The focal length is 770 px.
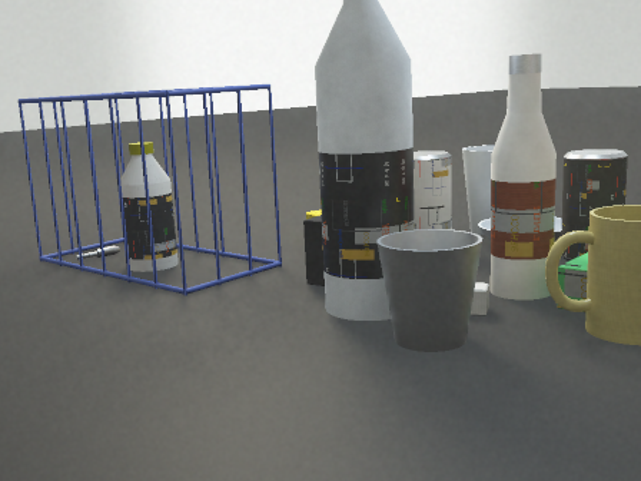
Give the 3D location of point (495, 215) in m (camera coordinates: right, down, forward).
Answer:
(0.170, -0.024, 0.768)

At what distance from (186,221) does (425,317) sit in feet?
2.437

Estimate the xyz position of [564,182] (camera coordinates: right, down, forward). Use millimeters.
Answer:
(274, -65, 896)

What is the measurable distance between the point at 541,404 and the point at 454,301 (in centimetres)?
12.1

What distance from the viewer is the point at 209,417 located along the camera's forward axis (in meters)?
0.527

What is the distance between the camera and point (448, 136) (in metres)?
2.613

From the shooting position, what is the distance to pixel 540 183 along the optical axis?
0.744 metres

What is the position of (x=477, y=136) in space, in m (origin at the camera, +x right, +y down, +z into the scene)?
(0.504, -0.334, 2.552)

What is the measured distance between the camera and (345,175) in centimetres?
69.9

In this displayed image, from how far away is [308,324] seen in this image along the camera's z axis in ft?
2.364

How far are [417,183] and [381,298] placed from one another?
0.273m

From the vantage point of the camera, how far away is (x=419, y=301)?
622 millimetres

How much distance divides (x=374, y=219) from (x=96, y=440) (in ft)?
1.050

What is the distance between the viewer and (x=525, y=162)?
73.9 cm

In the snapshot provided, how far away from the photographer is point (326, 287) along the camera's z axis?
0.747m

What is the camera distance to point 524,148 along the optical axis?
739mm
